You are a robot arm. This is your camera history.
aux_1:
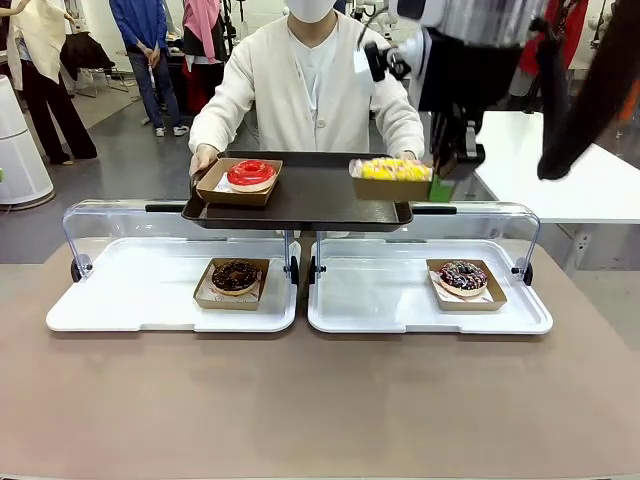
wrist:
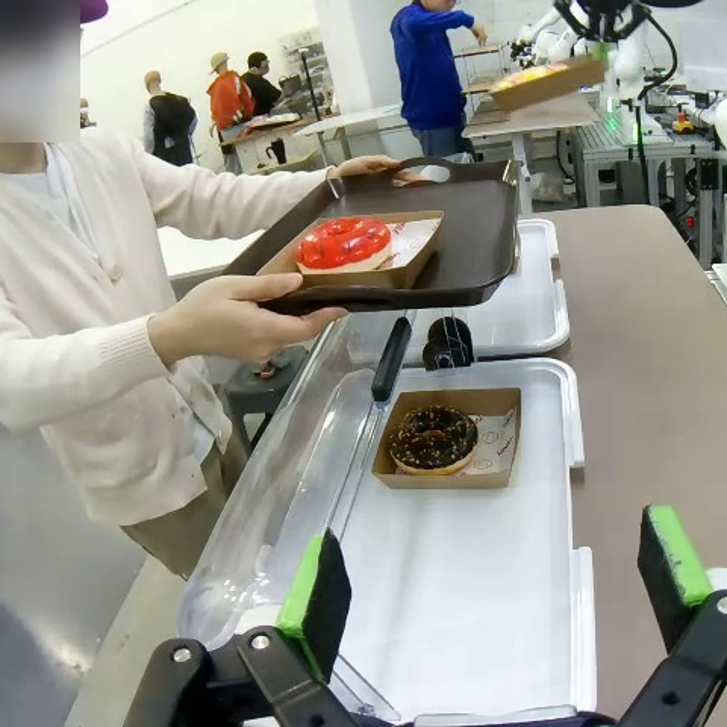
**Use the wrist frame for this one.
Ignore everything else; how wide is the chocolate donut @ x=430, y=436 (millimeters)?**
88 millimetres

